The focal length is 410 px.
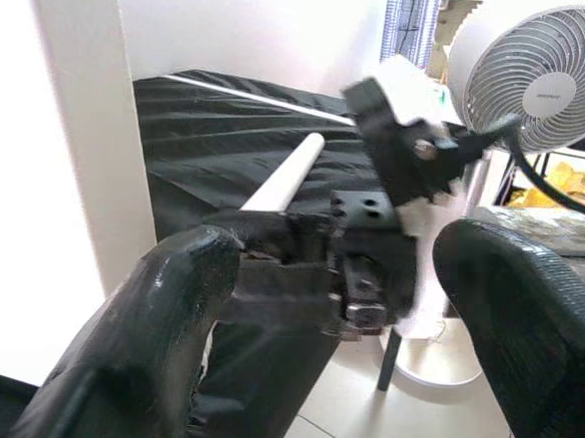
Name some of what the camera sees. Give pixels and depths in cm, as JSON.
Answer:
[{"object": "white fan", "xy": [538, 71], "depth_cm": 50.2}]

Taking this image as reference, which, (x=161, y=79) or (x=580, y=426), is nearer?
(x=580, y=426)

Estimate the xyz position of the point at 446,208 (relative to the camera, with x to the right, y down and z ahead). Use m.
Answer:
(0.056, -0.004, 0.147)

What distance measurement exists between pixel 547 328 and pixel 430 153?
0.089m

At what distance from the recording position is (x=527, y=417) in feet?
0.214

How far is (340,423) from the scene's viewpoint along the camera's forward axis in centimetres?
90.2

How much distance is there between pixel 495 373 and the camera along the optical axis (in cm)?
7.5

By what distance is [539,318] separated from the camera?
0.064m

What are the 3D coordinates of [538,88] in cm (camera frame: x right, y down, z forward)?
(31.5, -16.7, 51.5)

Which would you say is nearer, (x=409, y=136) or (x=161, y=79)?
(x=409, y=136)

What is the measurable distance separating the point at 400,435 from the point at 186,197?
2.407 feet

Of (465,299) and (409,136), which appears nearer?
(465,299)

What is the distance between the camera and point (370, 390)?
3.157 ft

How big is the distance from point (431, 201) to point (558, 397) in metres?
0.094

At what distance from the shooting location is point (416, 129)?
14.0 cm

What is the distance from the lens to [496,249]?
7.7 centimetres

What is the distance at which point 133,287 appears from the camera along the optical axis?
6.7 centimetres
